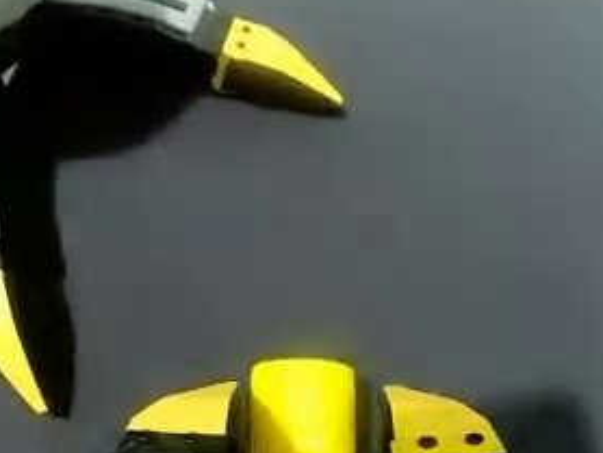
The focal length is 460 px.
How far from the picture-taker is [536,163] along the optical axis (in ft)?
0.630

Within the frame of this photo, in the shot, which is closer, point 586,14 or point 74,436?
point 74,436

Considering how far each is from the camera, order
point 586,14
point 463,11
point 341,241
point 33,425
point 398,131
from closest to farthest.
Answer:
point 33,425 < point 341,241 < point 398,131 < point 463,11 < point 586,14

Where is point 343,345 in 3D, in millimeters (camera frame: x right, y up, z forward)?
(13, -39, 145)

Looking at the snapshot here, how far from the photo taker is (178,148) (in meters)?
0.175

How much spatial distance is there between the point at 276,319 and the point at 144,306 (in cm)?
4.3

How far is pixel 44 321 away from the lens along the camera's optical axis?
13.5 centimetres

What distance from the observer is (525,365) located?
146 mm

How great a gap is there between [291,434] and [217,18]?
0.156 meters

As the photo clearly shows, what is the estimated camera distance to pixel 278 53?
17.7 centimetres

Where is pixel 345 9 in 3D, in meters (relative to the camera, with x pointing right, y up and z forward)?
(0.024, 0.119, 0.232)

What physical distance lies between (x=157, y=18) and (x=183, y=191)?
2.83 inches

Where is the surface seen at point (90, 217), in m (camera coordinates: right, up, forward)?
(-0.077, 0.002, 0.155)

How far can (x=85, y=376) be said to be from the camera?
12.9cm

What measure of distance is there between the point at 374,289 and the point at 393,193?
1.61 inches

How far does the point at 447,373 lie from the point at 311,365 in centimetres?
5.3

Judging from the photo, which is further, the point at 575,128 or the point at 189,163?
the point at 575,128

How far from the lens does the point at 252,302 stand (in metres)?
0.149

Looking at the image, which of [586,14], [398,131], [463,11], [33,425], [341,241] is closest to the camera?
[33,425]

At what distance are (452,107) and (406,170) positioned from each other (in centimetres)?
4.9

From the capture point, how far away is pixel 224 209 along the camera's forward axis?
0.538 feet

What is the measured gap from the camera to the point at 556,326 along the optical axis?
0.154m

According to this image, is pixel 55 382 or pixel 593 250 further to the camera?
pixel 593 250
